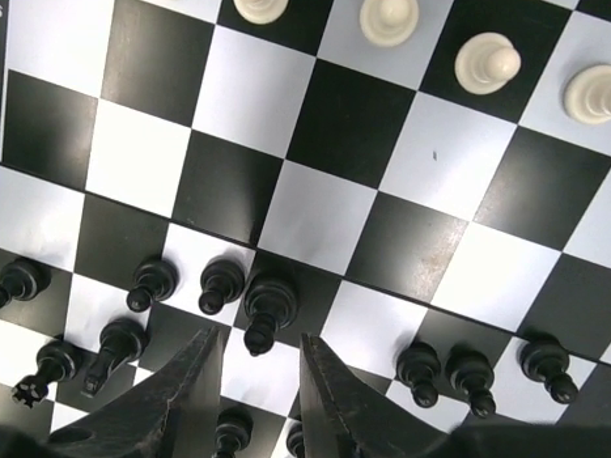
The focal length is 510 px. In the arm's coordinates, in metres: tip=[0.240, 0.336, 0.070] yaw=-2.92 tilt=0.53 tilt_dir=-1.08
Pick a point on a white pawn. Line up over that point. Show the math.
White pawn: at (601, 94)
Going straight down, the gripper lands at: (261, 334)
Offset right in the image ≈ 0.087 m
Offset up in the image ≈ 0.069 m
Image right, in the arm's axes = (cos(yaw), sin(yaw)) = (cos(-2.92), sin(-2.92)) = (-0.976, -0.220)
Image up, in the arm's axes = (-sin(yaw), cos(yaw)) = (0.220, -0.976)
Move = offset right × image right + offset up × image up = 0.087 × (-0.976, -0.220) + 0.069 × (0.220, -0.976) = (-0.070, -0.086) m
Target = tip + move = (0.240, 0.336) + (-0.070, -0.086) = (0.170, 0.250) m
Length of the move = √((-0.070)² + (-0.086)²) = 0.111 m
Lined up before the move (within 0.02 m)? 0.111 ≥ 0.02, so no
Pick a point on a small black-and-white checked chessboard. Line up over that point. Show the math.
Small black-and-white checked chessboard: at (144, 126)
Going straight down, the gripper lands at: (261, 334)
Offset right in the image ≈ -0.043 m
Offset up in the image ≈ 0.058 m
Image right, in the arm's axes = (cos(yaw), sin(yaw)) = (cos(-2.92), sin(-2.92)) = (-0.976, -0.220)
Image up, in the arm's axes = (-sin(yaw), cos(yaw)) = (0.220, -0.976)
Move = offset right × image right + offset up × image up = -0.043 × (-0.976, -0.220) + 0.058 × (0.220, -0.976) = (0.055, -0.047) m
Target = tip + move = (0.240, 0.336) + (0.055, -0.047) = (0.295, 0.289) m
Length of the move = √(0.055² + (-0.047)²) = 0.072 m
Lined up before the move (within 0.02 m)? 0.072 ≥ 0.02, so no
